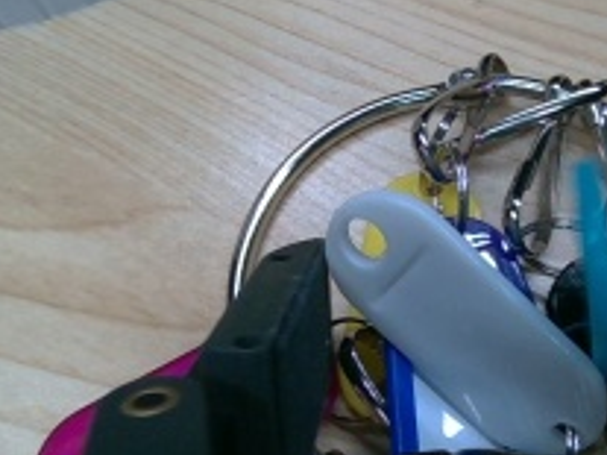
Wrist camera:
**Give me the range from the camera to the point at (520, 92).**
12.8 centimeters

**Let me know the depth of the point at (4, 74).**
15.1 centimeters

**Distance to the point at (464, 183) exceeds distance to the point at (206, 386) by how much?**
5.3 centimeters

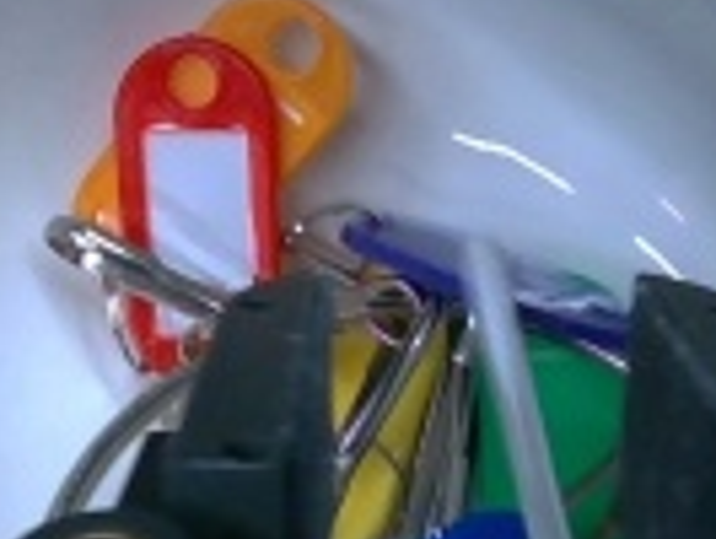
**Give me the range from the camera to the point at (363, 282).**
15.5 centimeters

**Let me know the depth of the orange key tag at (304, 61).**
14.9 centimeters

